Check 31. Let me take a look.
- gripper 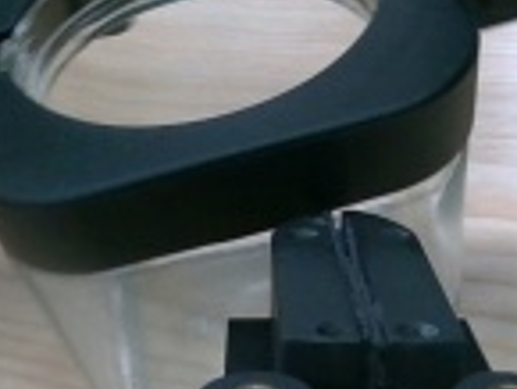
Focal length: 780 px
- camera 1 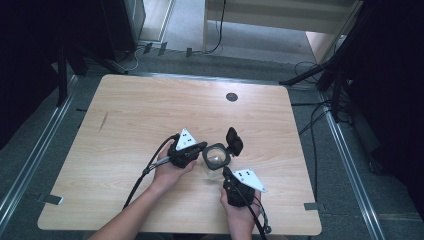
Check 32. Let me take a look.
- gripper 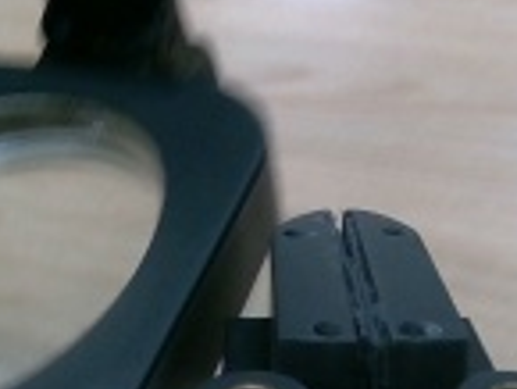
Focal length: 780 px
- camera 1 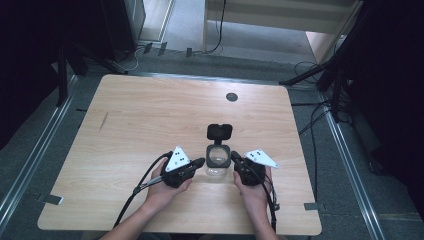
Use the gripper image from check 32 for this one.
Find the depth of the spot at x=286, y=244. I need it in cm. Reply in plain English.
The spot at x=286, y=244 appears at a camera distance of 10.3cm.
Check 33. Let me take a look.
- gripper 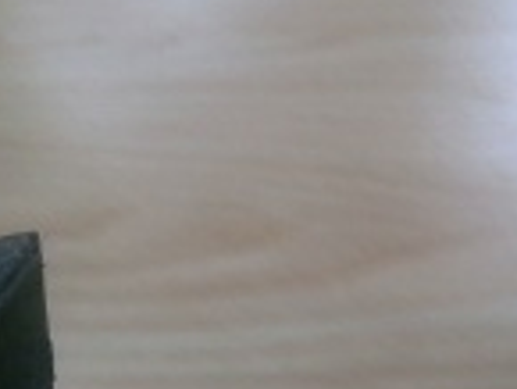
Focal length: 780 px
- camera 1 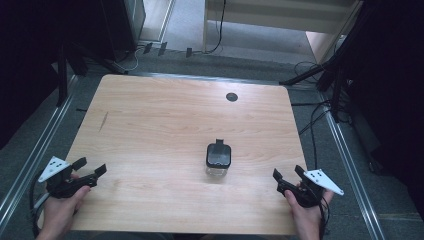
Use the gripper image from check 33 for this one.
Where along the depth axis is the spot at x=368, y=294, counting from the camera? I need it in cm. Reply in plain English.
Looking through the camera, the spot at x=368, y=294 is about 19.9cm away.
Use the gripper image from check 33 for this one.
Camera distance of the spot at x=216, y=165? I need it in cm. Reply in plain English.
Measured from the camera, the spot at x=216, y=165 is 24.6cm away.
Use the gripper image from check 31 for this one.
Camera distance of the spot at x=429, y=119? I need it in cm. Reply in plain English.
The spot at x=429, y=119 is at a depth of 10.5cm.
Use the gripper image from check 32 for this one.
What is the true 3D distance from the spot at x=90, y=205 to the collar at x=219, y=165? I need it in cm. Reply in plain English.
Taking depth into account, the spot at x=90, y=205 and the collar at x=219, y=165 are 12.2cm apart.
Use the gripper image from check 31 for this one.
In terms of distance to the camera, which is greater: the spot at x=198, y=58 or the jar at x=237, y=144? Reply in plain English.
Of the spot at x=198, y=58 and the jar at x=237, y=144, the one farther from the camera is the spot at x=198, y=58.
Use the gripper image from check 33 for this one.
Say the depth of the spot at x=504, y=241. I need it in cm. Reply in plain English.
Judging by eye, the spot at x=504, y=241 is 20.5cm from the camera.
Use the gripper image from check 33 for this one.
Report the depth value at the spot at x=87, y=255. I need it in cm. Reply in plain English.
The camera is separated from the spot at x=87, y=255 by 22.5cm.
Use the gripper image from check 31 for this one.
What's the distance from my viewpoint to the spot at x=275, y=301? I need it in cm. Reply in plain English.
The camera is separated from the spot at x=275, y=301 by 8.8cm.
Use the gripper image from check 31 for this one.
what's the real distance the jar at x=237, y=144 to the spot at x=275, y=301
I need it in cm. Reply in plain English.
Measured in 3D, the distance from the jar at x=237, y=144 to the spot at x=275, y=301 is 2.6cm.
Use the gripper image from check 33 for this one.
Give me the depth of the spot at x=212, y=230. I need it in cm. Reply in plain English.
The spot at x=212, y=230 sits 22.5cm from the camera.
